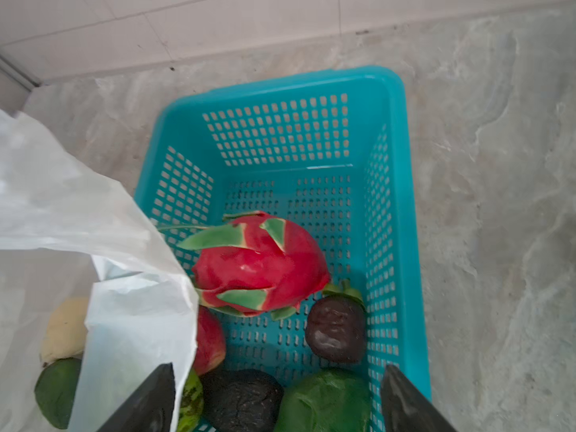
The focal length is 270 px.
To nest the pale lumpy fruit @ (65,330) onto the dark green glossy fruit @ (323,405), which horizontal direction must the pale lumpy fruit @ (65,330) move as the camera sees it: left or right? right
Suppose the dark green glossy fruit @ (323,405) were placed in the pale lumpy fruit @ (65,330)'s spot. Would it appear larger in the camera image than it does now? no
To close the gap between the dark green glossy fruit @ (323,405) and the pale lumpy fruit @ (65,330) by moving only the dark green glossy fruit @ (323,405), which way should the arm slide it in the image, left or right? left
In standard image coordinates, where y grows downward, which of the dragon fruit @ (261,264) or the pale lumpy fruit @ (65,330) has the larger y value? the pale lumpy fruit
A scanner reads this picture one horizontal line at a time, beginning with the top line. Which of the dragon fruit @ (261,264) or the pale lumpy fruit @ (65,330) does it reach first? the dragon fruit
